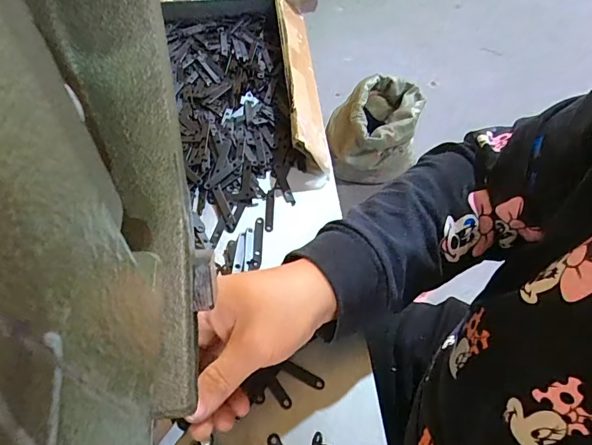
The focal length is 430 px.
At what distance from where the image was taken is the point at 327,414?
1.068 feet

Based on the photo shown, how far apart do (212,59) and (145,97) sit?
46.6 cm

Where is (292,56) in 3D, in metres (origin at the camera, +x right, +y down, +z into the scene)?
(-0.004, -0.205, 0.529)

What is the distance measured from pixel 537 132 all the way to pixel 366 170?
3.565 ft

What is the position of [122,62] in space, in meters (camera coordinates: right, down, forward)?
(-0.054, -0.050, 0.131)

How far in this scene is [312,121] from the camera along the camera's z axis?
47.8cm

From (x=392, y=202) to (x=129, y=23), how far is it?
9.79 inches

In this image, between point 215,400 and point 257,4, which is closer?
point 215,400

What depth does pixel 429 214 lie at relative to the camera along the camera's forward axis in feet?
1.081

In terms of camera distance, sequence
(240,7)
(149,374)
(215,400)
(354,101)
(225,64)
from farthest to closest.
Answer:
(354,101), (240,7), (225,64), (215,400), (149,374)

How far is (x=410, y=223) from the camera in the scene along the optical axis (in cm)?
32.1

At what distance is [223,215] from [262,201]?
0.141 ft

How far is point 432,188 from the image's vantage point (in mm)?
342

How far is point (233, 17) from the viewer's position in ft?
2.024

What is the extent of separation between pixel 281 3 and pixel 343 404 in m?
0.511

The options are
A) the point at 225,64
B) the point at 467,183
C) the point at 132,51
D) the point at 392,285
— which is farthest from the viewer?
the point at 225,64

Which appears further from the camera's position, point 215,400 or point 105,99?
point 215,400

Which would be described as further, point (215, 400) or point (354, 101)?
point (354, 101)

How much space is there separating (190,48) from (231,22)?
8.3 centimetres

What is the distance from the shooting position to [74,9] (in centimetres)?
12.1

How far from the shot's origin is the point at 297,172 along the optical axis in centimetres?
46.8

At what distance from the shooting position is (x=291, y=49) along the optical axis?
537 mm

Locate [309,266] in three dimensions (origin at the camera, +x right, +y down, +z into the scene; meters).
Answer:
(0.009, 0.030, 0.293)
